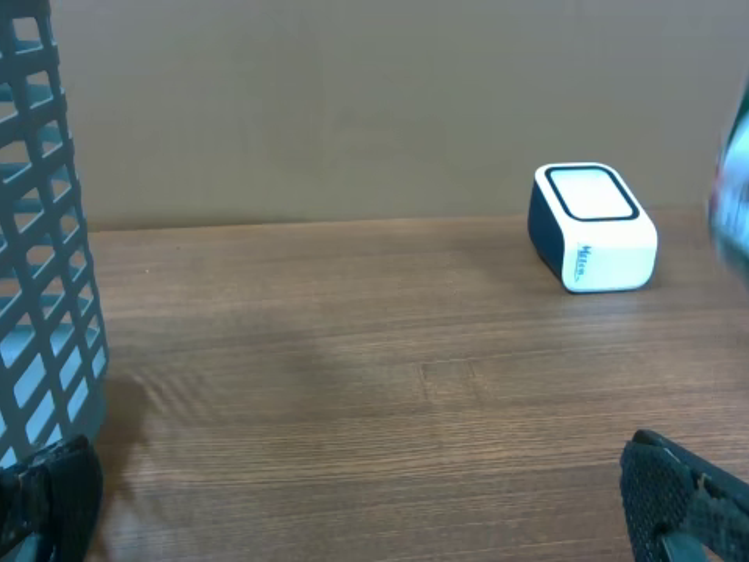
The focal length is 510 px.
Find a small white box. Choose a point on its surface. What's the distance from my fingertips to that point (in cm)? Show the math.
Where the fingertips would meet: at (360, 461), depth ≈ 9.5 cm
Small white box: at (592, 233), depth ≈ 44.9 cm
Forward = object depth - fingertip depth = 44.9 - 9.5 = 35.4 cm
Right of the fingertips ≈ 20.2 cm
Down from the fingertips ≈ -7.7 cm
Total distance = √(forward² + right² + down²) = √(35.4² + 20.2² + (-7.7)²) = 41.5 cm
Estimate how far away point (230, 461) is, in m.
0.309
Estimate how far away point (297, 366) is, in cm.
38.7
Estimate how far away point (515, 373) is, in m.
0.377
